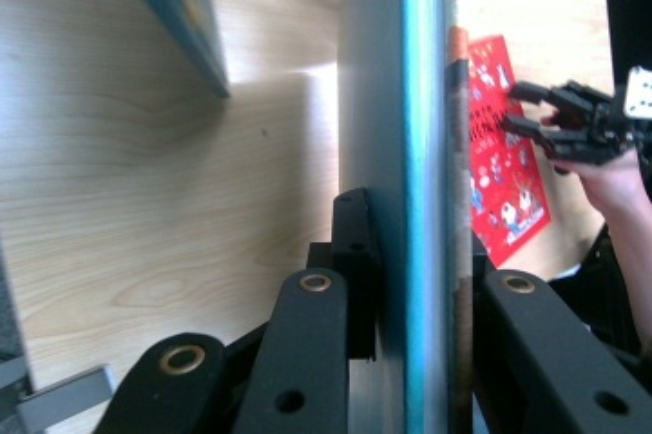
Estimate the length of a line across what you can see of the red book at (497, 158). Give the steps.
Physical size ~ 24.8 cm
Edge pixels: (473, 42), (517, 249)
Size in the image = sqrt((517 - 473)**2 + (249 - 42)**2) = 212 px
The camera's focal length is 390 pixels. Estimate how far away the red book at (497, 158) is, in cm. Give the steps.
Depth = focal length * physical size / size in the image = 390 * 24.8 / 212 = 45.6 cm
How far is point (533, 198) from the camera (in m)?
0.50
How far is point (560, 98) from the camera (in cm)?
44.4
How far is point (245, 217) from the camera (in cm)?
29.6
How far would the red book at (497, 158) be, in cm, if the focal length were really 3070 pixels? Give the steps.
Depth = focal length * physical size / size in the image = 3070 * 24.8 / 212 = 359.1 cm
